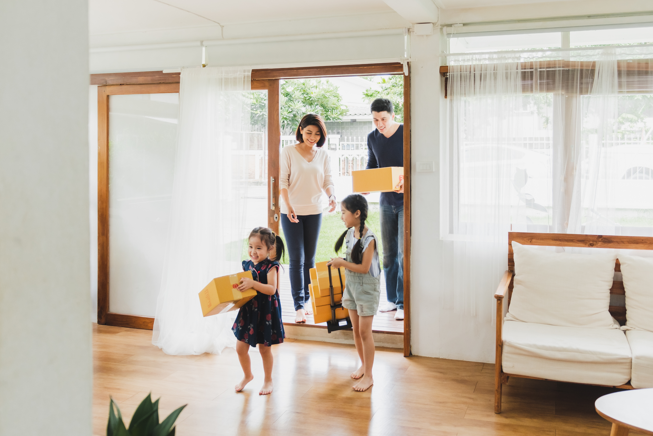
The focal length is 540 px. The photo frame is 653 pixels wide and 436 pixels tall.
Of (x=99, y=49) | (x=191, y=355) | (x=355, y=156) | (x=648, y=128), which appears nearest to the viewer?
(x=648, y=128)

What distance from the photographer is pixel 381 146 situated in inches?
167

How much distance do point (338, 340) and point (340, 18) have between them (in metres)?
2.36

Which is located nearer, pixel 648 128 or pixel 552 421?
pixel 552 421

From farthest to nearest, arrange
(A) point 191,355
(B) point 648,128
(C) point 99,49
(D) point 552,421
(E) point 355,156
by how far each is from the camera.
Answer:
(E) point 355,156 > (C) point 99,49 > (A) point 191,355 > (B) point 648,128 > (D) point 552,421

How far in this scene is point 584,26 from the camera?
3.42 metres

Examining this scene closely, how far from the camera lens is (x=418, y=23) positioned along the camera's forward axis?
11.9 feet

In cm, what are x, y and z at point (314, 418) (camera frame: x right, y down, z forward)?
(-6, 103, 279)

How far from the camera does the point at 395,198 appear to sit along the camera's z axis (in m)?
4.27

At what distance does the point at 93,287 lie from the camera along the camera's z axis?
187 inches

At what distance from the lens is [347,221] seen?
3137 millimetres

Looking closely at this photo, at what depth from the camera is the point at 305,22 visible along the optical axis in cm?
396

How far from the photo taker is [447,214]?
3.75m

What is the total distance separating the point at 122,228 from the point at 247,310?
2000mm

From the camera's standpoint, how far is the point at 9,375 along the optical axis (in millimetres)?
787

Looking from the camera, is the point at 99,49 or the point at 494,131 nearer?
the point at 494,131

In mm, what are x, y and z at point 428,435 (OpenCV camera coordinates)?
(488, 1043, 2609)

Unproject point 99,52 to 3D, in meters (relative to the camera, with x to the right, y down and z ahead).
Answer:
(-1.91, -1.39, 4.58)

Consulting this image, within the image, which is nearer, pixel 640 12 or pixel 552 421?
pixel 552 421

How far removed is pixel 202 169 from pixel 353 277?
1.59 m

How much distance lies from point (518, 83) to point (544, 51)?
0.24m

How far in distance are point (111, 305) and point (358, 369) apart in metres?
2.40

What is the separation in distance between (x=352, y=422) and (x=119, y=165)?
3.02 metres
